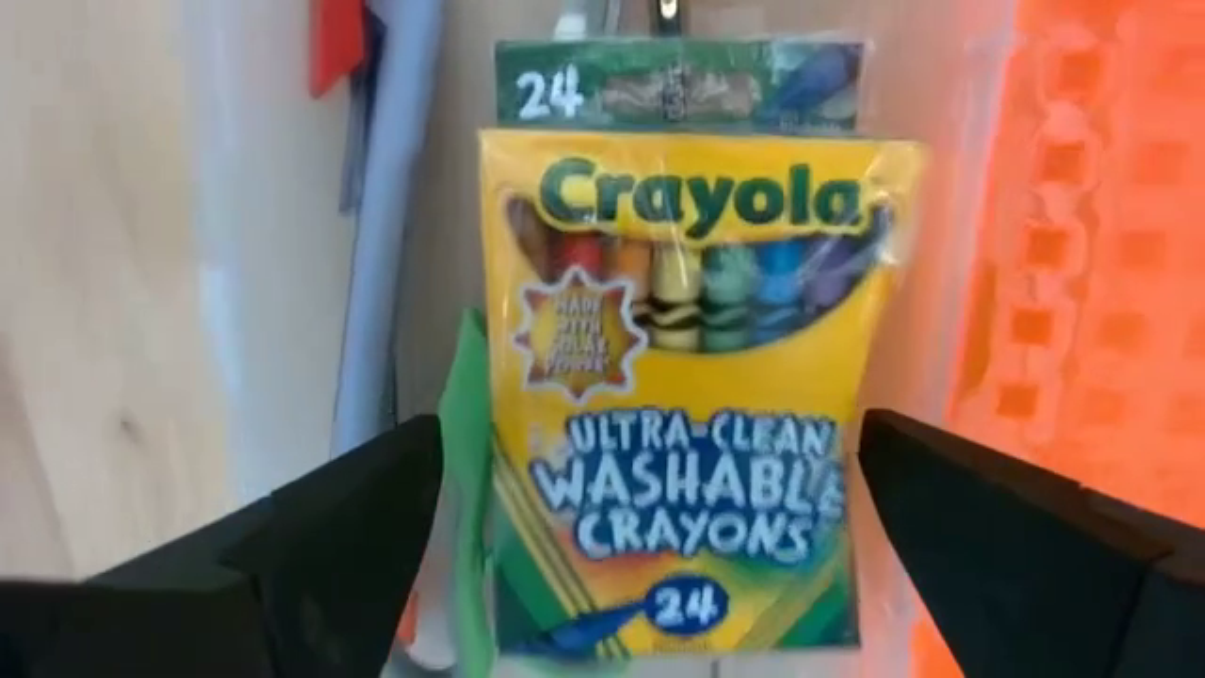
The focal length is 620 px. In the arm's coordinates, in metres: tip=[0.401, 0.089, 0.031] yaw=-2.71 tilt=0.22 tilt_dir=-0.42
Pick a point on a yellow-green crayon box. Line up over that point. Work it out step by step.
Yellow-green crayon box: pixel (688, 377)
Where the gripper would land: (660, 447)
Offset right in the picture ~ 0.004 m
Offset up in the picture ~ 0.014 m
Picture right, in the arm's axes = (cos(yaw), sin(yaw)) = (cos(-2.71), sin(-2.71)) = (-0.908, -0.418)
Picture up, in the arm's axes = (-sin(yaw), cos(yaw)) = (0.418, -0.908)
Move = offset right * picture right + offset up * picture up = 0.004 * (-0.908, -0.418) + 0.014 * (0.418, -0.908) = (0.002, -0.014) m
Goal = tip + move = (0.401, 0.089) + (0.002, -0.014) = (0.403, 0.075) m
Length of the move = sqrt(0.002**2 + (-0.014)**2) = 0.014 m
Already lined up (within 0.02 m)? 0.014 < 0.02, so yes
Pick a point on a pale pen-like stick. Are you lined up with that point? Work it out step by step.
Pale pen-like stick: pixel (377, 189)
Where the gripper would land: (660, 447)
Offset right in the picture ~ -0.061 m
Offset up in the picture ~ 0.045 m
Picture right, in the arm's axes = (cos(yaw), sin(yaw)) = (cos(-2.71), sin(-2.71)) = (-0.908, -0.418)
Picture up, in the arm's axes = (-sin(yaw), cos(yaw)) = (0.418, -0.908)
Move = offset right * picture right + offset up * picture up = -0.061 * (-0.908, -0.418) + 0.045 * (0.418, -0.908) = (0.074, -0.015) m
Goal = tip + move = (0.401, 0.089) + (0.074, -0.015) = (0.475, 0.074) m
Length of the move = sqrt(0.074**2 + (-0.015)**2) = 0.076 m
Lined up (within 0.02 m)? 0.076 >= 0.02, so no
